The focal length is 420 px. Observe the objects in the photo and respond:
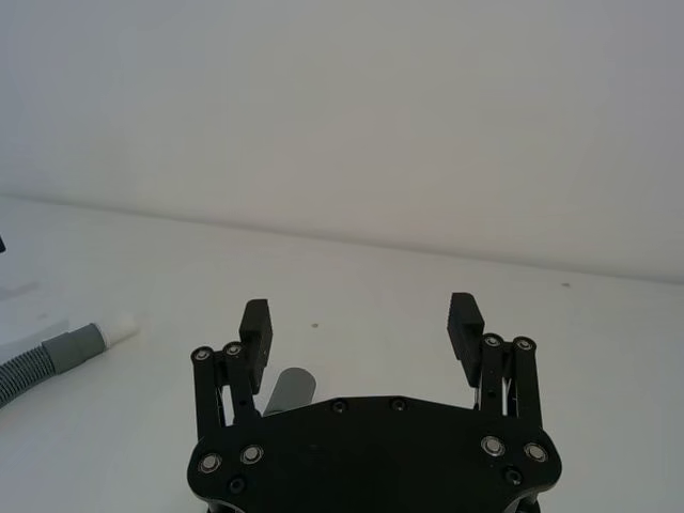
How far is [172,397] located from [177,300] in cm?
12.1

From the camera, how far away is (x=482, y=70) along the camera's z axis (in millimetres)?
396

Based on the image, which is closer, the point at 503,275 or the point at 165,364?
the point at 165,364

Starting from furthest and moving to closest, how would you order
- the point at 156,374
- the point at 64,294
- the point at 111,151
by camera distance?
the point at 111,151 → the point at 64,294 → the point at 156,374

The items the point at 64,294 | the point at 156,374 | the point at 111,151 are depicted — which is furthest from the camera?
the point at 111,151

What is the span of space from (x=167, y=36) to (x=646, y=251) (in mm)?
585

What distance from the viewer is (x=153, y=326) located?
1.208 feet

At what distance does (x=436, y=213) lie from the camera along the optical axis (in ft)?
1.632

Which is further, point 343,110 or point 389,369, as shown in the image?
point 343,110

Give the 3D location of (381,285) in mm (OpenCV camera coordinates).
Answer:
(38, 31, 431)

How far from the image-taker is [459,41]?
0.387 meters

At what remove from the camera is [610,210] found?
434mm

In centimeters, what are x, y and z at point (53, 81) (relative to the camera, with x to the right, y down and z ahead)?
(-39.2, -23.6, 56.2)

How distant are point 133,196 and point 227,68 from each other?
276 mm

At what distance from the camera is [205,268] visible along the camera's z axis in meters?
0.450

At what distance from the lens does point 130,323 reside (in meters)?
0.373

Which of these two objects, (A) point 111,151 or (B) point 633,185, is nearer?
(B) point 633,185

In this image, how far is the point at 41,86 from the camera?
0.574m

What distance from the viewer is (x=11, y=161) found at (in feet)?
2.228

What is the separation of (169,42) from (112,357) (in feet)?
1.184

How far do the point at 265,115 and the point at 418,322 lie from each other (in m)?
0.300

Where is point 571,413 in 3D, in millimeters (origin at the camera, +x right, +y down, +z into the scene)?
(165, 114, 302)

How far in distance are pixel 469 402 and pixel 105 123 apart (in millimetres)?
578
